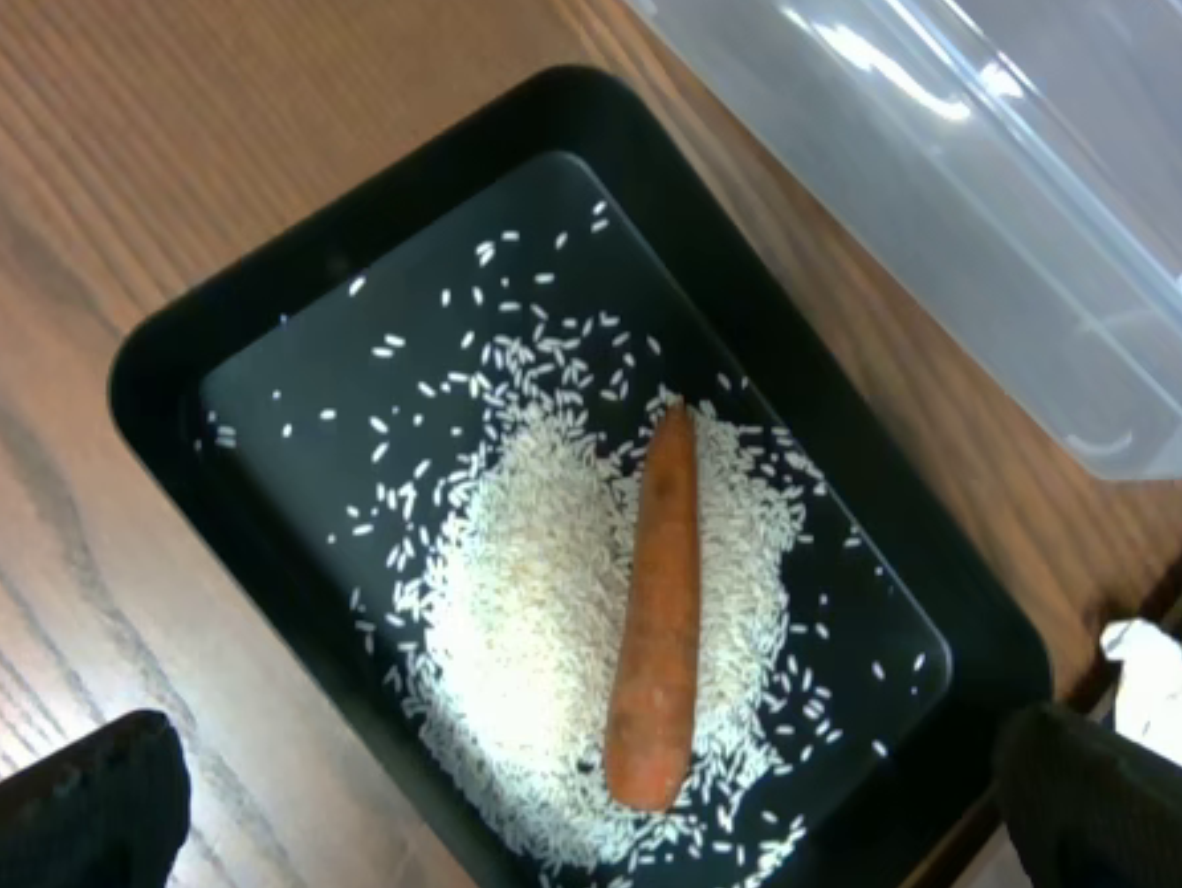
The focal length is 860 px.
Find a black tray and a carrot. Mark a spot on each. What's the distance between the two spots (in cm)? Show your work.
Black tray: pixel (239, 422), depth: about 27.2 cm
Carrot: pixel (653, 608), depth: about 27.3 cm
Offset across the image: about 14.4 cm
Depth offset = 27.3 - 27.2 = 0.1 cm
Distance = sqrt(offset across the image^2 + depth offset^2) = sqrt(14.4^2 + 0.1^2) = 14.4 cm
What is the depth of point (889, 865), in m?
0.280
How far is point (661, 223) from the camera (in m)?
0.300
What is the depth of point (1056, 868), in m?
0.080
